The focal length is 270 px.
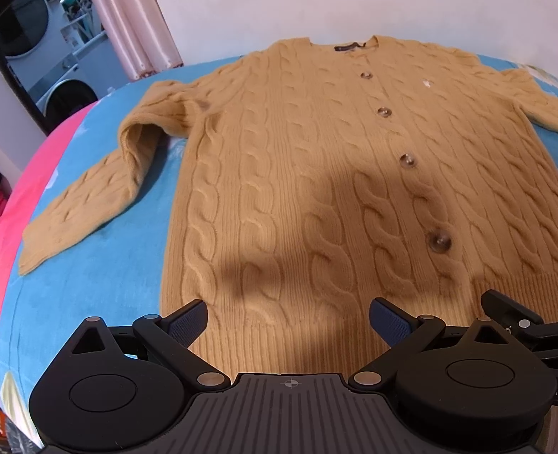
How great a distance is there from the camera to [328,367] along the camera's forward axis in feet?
0.499

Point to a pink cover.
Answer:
[26,194]

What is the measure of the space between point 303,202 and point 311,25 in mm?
413

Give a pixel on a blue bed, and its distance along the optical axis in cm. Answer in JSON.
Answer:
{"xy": [100, 273], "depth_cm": 23.3}

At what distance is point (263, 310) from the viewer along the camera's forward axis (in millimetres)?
178

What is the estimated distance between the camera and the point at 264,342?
0.168m

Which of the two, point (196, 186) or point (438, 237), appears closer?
point (438, 237)

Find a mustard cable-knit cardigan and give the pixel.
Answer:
(350,180)

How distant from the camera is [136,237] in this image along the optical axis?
0.247m

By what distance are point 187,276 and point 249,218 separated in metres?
0.069

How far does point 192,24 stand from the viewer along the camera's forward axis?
1.332ft

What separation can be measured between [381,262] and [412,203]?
0.199 feet

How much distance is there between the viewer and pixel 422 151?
0.230 metres

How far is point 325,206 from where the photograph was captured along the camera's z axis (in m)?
0.214

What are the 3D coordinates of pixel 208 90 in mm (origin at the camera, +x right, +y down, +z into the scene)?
(-103, -198, 342)

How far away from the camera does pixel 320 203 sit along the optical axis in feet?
0.710

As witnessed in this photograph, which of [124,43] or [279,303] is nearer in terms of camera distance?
[279,303]

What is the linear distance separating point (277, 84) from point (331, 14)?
0.243 m

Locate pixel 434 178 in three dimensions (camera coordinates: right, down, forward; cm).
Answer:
(14.0, -4.5, 20.9)

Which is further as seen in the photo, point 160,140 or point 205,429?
point 160,140
